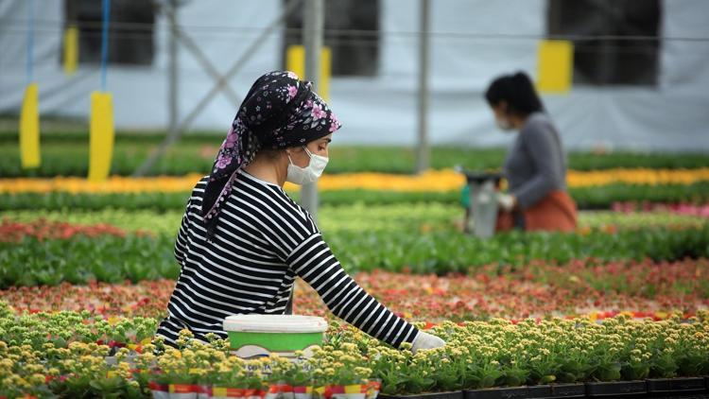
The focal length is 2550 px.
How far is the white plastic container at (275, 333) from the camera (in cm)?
875.8
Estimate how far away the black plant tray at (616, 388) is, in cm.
1003.9
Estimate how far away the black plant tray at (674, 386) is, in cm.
1029.7
